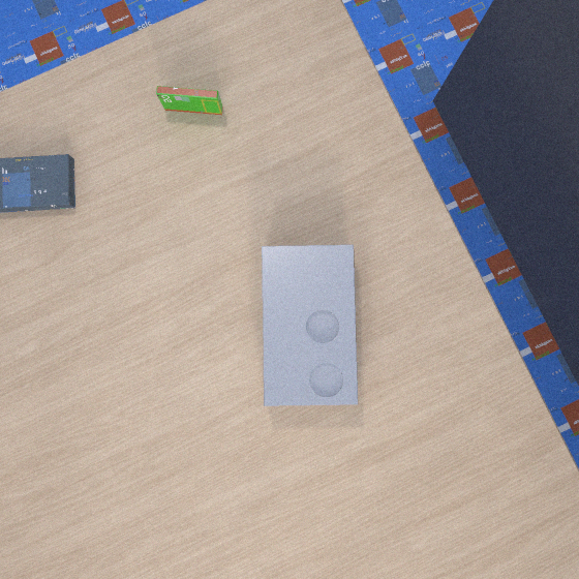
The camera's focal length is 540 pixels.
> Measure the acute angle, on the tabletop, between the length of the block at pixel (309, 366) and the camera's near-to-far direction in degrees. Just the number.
1
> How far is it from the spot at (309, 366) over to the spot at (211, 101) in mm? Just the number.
260
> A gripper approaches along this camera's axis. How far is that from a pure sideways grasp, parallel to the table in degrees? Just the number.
85
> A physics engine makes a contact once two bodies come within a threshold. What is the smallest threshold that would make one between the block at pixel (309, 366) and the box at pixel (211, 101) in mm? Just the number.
143
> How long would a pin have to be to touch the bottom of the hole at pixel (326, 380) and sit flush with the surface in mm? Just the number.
4
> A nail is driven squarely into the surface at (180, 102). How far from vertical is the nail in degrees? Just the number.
90
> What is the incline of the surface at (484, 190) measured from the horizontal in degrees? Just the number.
89
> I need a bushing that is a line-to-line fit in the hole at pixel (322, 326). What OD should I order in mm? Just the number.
29
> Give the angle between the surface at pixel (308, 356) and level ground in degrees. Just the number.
0
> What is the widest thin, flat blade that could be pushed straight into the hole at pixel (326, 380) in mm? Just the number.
29
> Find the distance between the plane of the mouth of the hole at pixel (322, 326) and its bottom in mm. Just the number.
6
